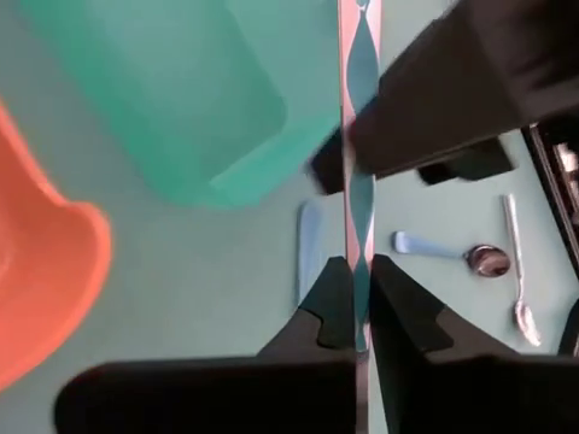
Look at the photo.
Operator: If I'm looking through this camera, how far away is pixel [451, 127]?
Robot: 8.3 centimeters.
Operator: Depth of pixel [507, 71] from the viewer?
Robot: 7.3 centimeters.
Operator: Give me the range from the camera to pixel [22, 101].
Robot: 17.7 centimeters.
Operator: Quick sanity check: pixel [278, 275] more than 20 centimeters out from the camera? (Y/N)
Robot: Y.
